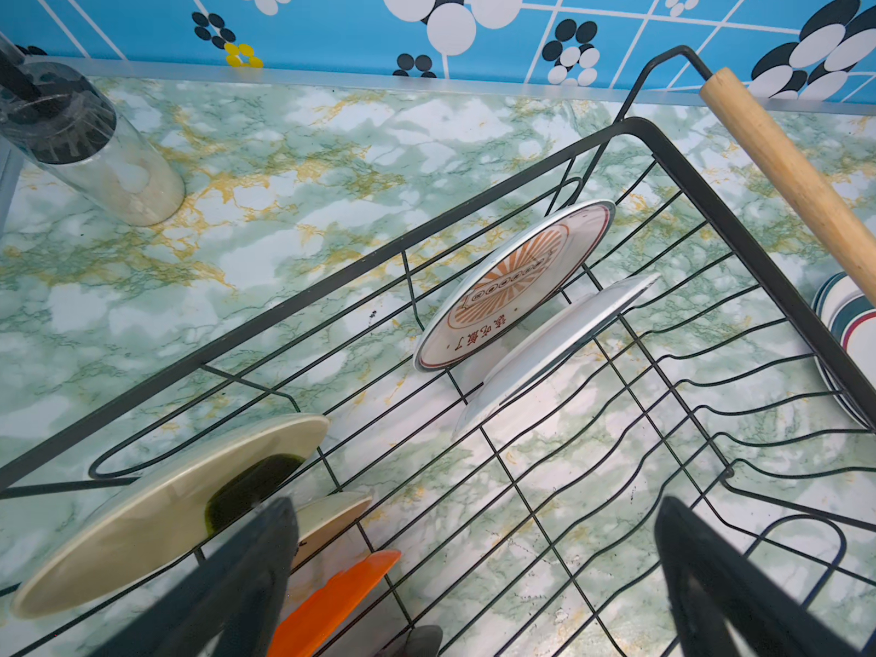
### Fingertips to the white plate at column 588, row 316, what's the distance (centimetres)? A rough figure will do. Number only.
13

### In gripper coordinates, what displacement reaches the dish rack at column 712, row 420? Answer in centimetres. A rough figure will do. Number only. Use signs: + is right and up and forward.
[24, -17, 22]

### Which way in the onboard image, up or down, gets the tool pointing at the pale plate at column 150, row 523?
down

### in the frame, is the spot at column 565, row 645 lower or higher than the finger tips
lower

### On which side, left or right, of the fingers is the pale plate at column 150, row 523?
left

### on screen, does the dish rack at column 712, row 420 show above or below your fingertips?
above

